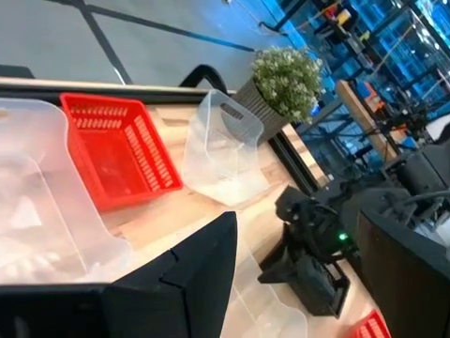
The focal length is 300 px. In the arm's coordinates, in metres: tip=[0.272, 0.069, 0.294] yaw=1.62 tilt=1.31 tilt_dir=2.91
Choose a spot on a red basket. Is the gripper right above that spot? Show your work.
Red basket: at (121, 159)
Going straight down, the gripper lands: below the image
Offset right in the image ≈ -0.021 m
Offset up in the image ≈ 0.276 m
Image right, in the arm's axes = (cos(yaw), sin(yaw)) = (cos(1.62), sin(1.62)) = (-0.049, 0.999)
Image up, in the arm's axes = (-sin(yaw), cos(yaw)) = (-0.999, -0.049)
Move = offset right · image right + offset up · image up = -0.021 · (-0.049, 0.999) + 0.276 · (-0.999, -0.049) = (-0.275, -0.035) m
Target = tip + move = (0.272, 0.069) + (-0.275, -0.035) = (-0.003, 0.034) m
Length of the move = √((-0.275)² + (-0.035)²) = 0.277 m
Lined up (within 0.02 m)? 0.277 ≥ 0.02, so no
